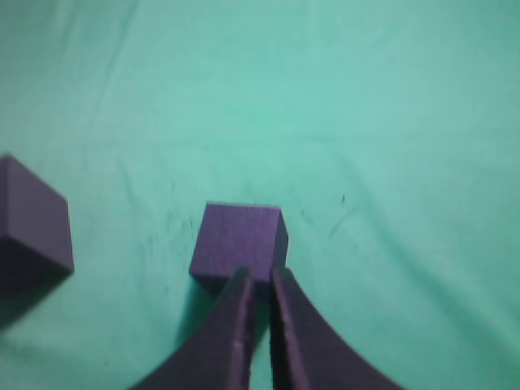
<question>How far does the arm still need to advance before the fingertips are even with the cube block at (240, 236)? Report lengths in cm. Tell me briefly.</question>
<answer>Approx. 14cm.</answer>
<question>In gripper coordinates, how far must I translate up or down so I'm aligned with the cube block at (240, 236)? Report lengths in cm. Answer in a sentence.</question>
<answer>It's 8cm down.</answer>
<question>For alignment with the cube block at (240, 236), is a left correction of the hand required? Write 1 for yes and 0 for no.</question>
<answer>1</answer>
